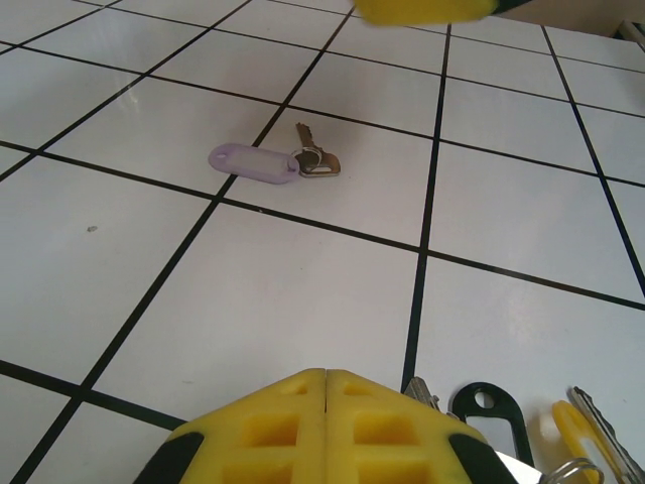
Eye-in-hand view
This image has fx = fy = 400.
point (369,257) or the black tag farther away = point (369,257)
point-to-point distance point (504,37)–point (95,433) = 0.456 m
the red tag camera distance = not in frame
